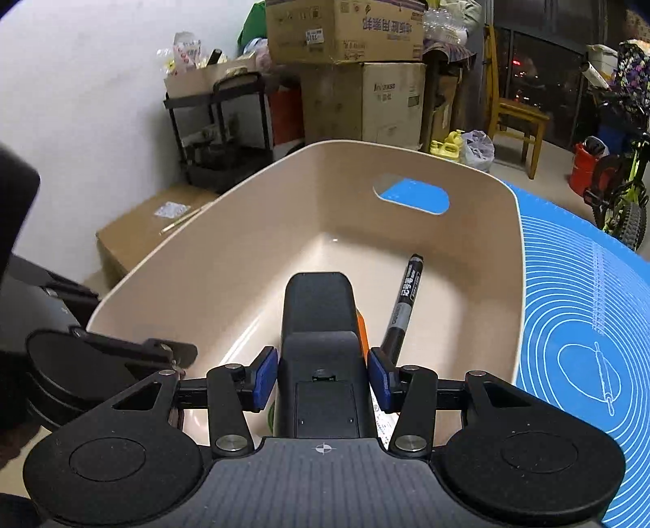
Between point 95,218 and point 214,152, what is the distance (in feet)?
1.632

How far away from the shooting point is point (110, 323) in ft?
0.459

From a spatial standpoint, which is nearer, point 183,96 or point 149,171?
point 183,96

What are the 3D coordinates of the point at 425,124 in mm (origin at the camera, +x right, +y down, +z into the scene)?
(406, -649, 1049)

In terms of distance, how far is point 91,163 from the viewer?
0.739m

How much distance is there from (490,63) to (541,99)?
4.387 ft

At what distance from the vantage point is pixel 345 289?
171mm

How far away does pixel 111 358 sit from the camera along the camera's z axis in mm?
101

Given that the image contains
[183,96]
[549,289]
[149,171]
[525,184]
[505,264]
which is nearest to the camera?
[505,264]

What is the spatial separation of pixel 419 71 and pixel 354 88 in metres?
0.338

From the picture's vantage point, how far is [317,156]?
0.283 meters

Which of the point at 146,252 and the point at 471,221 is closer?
the point at 471,221

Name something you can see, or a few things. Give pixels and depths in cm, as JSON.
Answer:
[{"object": "black plastic remote control", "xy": [319, 325], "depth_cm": 14.7}, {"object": "black marker pen", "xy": [404, 303], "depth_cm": 26.7}]

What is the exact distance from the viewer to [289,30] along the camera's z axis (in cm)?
60.4

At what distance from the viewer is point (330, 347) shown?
13.5cm

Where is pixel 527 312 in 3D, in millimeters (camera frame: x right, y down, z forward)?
(218, 29, 271)

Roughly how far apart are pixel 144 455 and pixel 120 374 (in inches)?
2.53

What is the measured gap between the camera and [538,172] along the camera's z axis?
5.272 ft
